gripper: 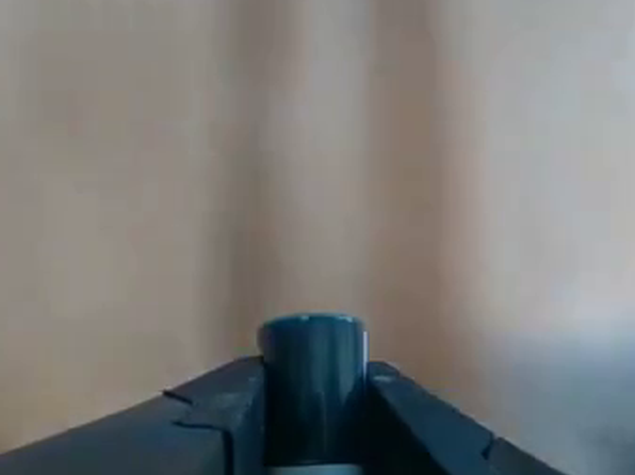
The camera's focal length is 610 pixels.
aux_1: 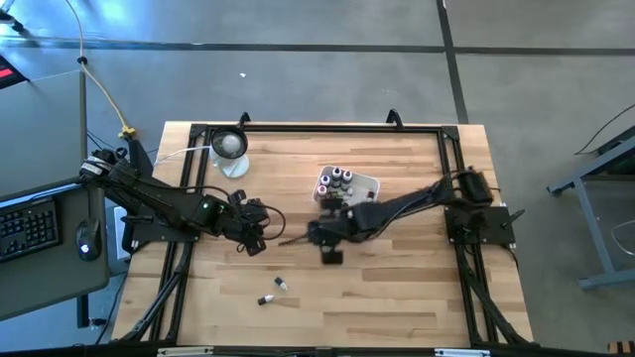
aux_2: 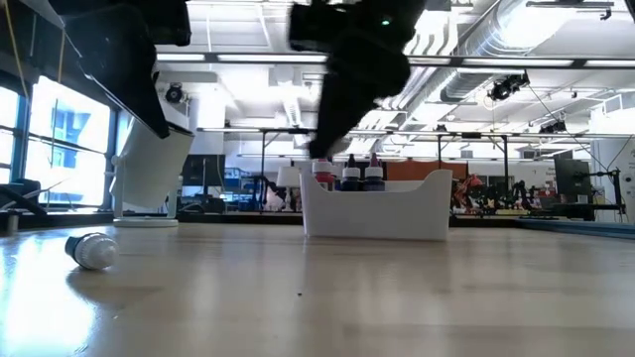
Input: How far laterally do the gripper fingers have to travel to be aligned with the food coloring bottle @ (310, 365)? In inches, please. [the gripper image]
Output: 0.1 inches to the left
